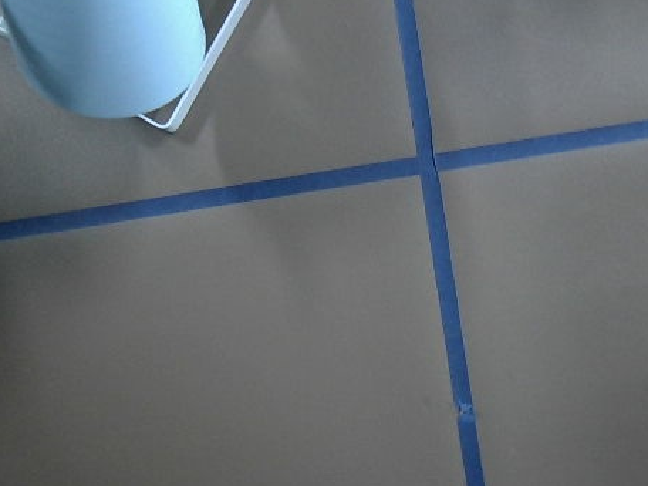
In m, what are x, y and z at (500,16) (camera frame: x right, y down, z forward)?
(0.094, -0.121, 0.350)

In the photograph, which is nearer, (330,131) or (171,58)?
(171,58)

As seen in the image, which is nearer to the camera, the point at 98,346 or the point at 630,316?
the point at 630,316

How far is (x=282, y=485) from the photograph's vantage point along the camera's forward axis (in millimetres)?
364

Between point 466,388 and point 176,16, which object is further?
point 466,388

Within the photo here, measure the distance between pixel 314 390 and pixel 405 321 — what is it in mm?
62

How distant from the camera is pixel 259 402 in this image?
1.195 ft

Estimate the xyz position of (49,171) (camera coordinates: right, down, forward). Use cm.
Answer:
(-15.0, -3.9, 37.0)

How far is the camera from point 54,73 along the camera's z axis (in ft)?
0.822

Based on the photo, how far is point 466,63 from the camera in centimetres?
35.2

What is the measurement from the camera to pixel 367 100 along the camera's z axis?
356 millimetres

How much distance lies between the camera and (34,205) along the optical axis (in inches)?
14.61

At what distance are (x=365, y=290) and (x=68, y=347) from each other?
0.167m

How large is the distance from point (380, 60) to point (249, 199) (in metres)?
0.103

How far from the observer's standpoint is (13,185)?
372 millimetres

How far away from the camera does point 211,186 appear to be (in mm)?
364

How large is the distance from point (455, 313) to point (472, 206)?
0.192 feet

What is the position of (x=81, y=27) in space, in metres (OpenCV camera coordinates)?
(-0.084, -0.075, 0.235)

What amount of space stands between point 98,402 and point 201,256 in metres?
0.100

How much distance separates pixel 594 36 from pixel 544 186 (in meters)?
0.084

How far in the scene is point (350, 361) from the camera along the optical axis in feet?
1.181
